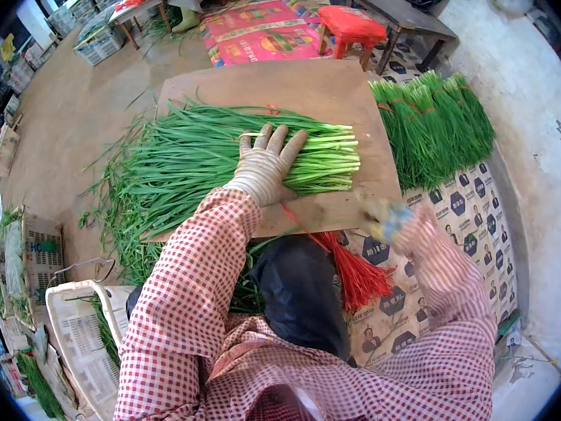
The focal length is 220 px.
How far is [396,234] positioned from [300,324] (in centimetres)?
22.9

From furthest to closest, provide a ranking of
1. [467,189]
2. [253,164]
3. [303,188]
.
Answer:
[467,189], [303,188], [253,164]

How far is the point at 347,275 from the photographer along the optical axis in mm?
735

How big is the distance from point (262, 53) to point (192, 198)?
106.5 centimetres

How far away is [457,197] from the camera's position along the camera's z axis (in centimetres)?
84.6

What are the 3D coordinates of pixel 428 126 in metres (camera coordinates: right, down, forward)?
(0.702, -0.394, 0.788)

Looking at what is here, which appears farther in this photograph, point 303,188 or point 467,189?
point 467,189

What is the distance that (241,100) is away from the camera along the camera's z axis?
481mm

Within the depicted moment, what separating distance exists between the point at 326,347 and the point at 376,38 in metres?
1.171

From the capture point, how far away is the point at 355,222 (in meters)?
0.385

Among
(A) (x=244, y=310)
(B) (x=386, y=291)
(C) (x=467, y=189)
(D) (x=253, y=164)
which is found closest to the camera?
(D) (x=253, y=164)

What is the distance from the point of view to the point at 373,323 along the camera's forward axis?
2.386ft

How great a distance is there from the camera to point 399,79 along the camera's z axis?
38.40 inches

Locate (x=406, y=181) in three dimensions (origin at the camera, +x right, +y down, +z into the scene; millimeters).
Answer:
(524, -116, 780)

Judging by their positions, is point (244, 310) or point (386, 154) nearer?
point (386, 154)

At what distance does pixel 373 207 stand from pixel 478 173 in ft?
3.914

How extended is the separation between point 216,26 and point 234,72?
3.820 feet

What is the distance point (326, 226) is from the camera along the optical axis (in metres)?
0.413

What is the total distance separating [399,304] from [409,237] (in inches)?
25.20

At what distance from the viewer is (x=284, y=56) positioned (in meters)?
0.974

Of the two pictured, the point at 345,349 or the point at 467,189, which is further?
the point at 467,189

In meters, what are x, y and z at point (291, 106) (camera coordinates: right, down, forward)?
(0.025, -0.252, 0.477)

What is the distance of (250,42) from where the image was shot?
102.2 cm
